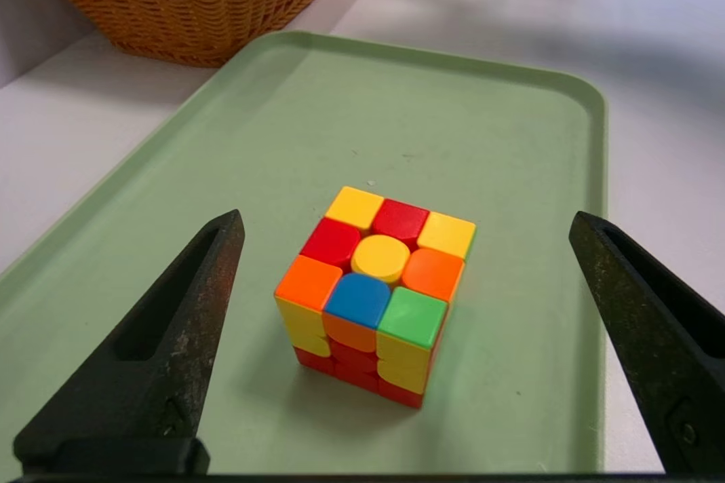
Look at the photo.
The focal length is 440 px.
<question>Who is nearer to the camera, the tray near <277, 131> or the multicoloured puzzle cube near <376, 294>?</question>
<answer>the multicoloured puzzle cube</answer>
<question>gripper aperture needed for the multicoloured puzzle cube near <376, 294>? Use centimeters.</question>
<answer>5.5 cm</answer>
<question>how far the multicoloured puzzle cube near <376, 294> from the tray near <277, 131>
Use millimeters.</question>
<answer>179 mm</answer>
